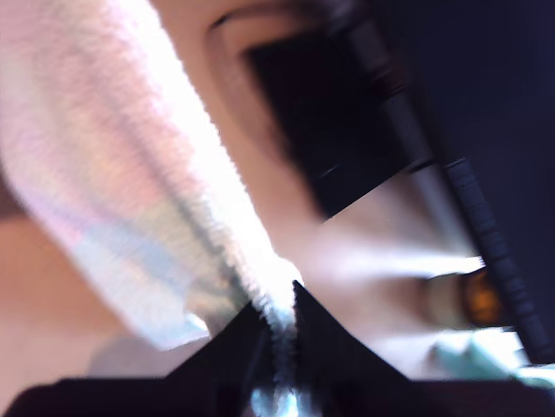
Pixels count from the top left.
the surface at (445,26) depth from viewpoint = 0.313 m
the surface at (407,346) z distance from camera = 0.447 m
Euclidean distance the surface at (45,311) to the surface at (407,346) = 0.344 m
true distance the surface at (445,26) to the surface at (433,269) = 0.289 m
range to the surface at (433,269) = 0.505 m
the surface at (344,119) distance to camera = 0.465 m
